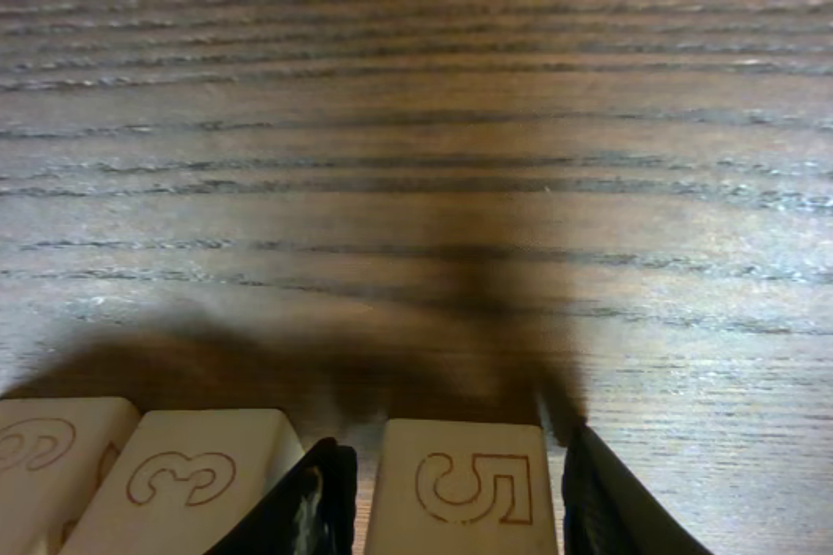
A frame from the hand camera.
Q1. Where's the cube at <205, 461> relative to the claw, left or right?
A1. Left

